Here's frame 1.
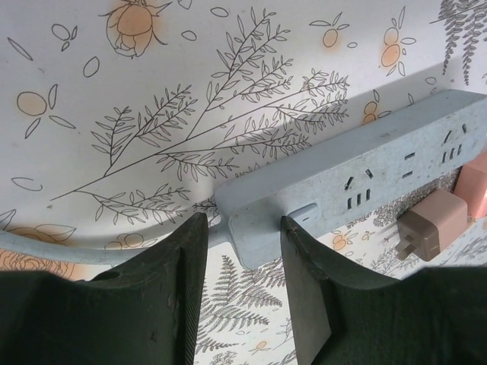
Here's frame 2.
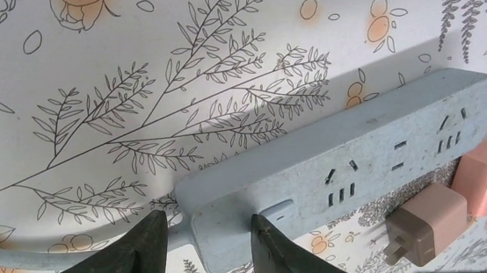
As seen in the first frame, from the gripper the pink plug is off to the right.
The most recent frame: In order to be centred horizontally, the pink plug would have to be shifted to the left.
